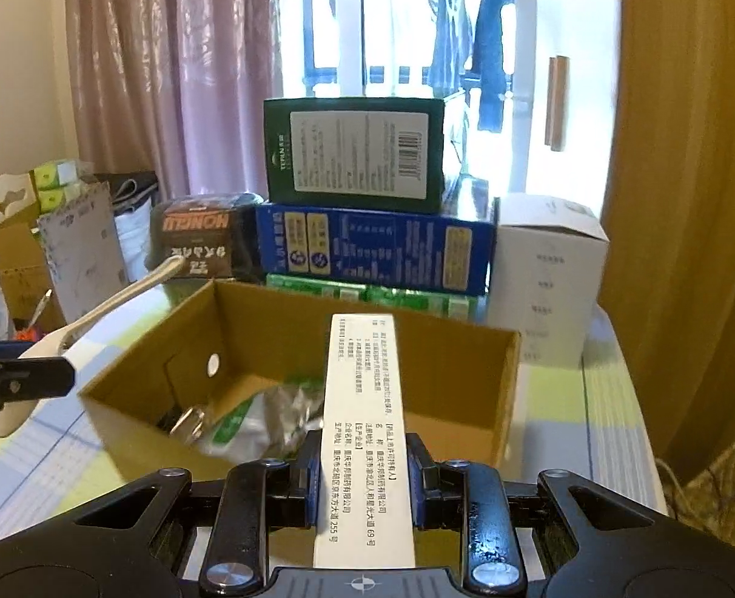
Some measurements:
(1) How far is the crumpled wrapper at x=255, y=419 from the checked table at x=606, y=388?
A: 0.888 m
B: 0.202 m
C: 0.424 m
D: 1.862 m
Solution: C
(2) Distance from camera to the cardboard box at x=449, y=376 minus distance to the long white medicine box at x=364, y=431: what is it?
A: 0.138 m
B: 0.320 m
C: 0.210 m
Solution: B
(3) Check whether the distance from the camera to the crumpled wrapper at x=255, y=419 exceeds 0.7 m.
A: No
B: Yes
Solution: A
